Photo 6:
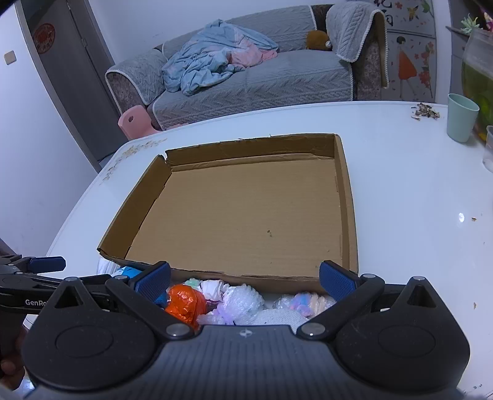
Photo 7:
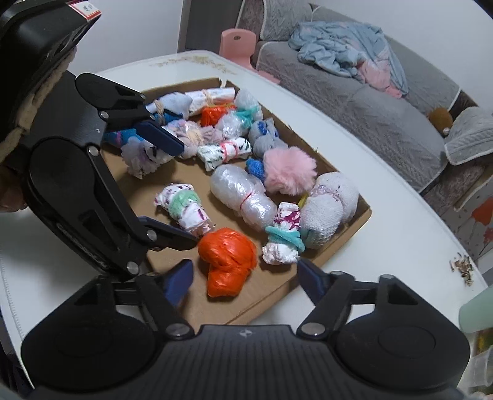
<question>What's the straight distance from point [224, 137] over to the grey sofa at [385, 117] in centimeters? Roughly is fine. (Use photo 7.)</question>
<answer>about 92 centimetres</answer>
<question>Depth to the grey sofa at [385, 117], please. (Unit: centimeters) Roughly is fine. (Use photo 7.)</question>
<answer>about 82 centimetres</answer>
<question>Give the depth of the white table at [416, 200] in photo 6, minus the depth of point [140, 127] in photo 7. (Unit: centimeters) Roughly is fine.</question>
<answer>7 centimetres</answer>
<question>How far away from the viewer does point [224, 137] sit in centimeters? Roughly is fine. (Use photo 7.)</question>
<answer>about 26 centimetres</answer>
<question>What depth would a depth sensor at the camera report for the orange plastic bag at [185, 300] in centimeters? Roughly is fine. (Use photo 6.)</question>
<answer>about 16 centimetres</answer>
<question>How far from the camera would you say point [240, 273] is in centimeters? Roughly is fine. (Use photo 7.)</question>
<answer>about 17 centimetres</answer>
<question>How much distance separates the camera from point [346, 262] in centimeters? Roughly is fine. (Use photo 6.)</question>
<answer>about 19 centimetres</answer>
